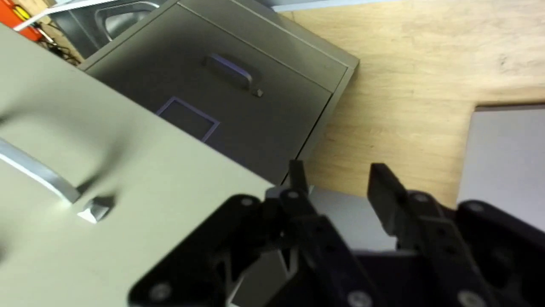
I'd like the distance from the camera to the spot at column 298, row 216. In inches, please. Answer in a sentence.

The estimated depth of the spot at column 298, row 216 from the camera is 4.2 inches.

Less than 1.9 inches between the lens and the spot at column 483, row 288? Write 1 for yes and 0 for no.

0

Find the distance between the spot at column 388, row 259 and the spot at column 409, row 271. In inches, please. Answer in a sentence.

Taking depth into account, the spot at column 388, row 259 and the spot at column 409, row 271 are 0.3 inches apart.

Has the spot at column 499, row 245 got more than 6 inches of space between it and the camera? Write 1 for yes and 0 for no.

0

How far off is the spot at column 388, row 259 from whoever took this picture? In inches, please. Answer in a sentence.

The distance between the lens and the spot at column 388, row 259 is 3.7 inches.

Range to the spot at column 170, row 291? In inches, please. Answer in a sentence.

Measured from the camera, the spot at column 170, row 291 is 3.1 inches away.

